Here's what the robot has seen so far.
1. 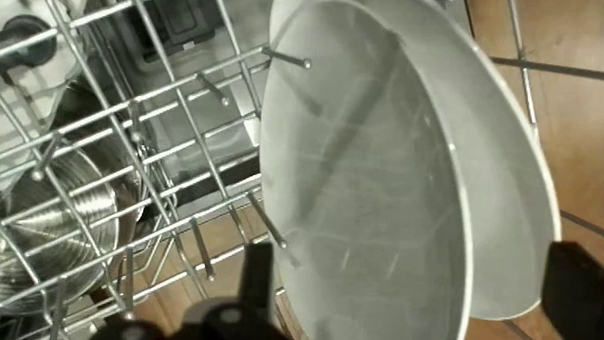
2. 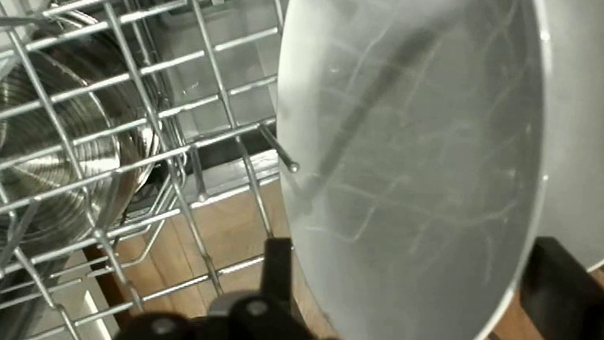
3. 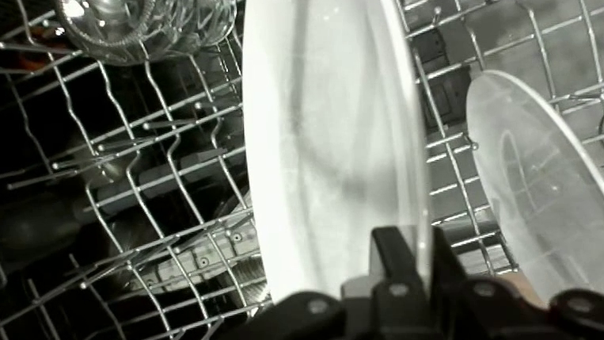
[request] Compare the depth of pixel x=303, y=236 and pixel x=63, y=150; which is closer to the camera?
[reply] Pixel x=303, y=236
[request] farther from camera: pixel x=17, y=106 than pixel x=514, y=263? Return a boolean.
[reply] True
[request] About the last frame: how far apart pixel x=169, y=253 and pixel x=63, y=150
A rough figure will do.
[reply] 138 mm
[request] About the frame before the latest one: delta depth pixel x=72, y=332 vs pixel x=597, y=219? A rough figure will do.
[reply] 144 mm
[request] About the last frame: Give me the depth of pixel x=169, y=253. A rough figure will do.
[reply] 506 mm
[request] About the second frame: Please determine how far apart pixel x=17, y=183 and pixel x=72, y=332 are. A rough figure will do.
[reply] 206 mm
